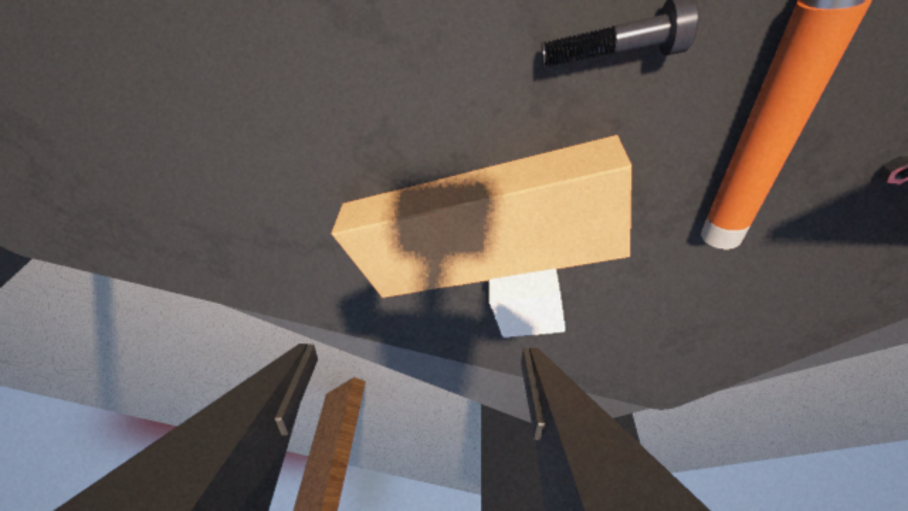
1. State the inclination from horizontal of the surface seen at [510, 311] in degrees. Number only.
0
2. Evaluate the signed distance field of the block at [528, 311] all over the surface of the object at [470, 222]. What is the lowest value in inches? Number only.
0.2
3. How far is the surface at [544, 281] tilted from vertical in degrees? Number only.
0
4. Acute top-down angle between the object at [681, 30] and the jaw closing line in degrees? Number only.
14
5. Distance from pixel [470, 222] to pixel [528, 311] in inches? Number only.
2.3
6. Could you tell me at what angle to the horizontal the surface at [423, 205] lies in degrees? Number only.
89
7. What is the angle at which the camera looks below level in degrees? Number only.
42
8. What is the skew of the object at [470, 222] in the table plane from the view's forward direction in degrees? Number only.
69
